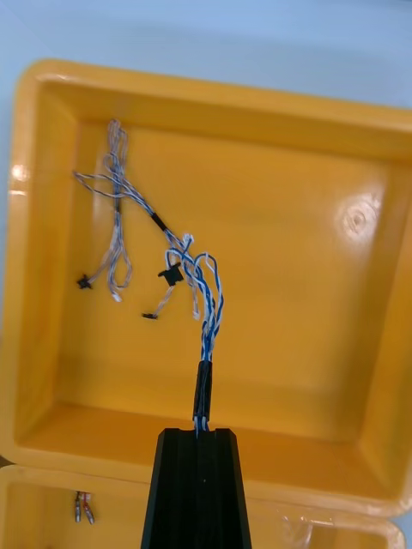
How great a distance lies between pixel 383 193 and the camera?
0.985ft

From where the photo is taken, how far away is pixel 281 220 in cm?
30.4

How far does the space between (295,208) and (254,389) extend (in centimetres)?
17.4

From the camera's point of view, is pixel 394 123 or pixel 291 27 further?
pixel 291 27

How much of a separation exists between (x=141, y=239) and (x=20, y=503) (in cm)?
25.7

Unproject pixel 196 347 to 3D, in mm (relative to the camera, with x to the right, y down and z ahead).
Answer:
(-2, 69, 319)

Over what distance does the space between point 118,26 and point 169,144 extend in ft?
0.362

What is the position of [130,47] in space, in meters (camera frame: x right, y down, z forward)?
(-0.060, -0.197, 0.292)

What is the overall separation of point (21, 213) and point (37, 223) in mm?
16

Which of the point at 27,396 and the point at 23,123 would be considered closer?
the point at 23,123

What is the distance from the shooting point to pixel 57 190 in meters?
0.282

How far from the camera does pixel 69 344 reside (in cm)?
32.1

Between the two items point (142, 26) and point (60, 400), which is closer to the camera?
point (142, 26)

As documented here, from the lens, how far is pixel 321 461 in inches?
11.78

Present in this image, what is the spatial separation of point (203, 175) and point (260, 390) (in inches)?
8.18

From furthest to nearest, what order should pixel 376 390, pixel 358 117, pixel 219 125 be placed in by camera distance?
1. pixel 376 390
2. pixel 219 125
3. pixel 358 117

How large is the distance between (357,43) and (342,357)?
27.9 centimetres

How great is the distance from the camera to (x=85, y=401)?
328 millimetres

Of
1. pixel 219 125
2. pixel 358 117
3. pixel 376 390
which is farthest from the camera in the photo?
pixel 376 390

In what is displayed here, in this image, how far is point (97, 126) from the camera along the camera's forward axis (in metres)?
0.295

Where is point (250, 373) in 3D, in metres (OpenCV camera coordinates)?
(0.049, 0.095, 0.322)

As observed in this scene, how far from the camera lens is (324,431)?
0.328 m

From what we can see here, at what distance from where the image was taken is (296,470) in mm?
284
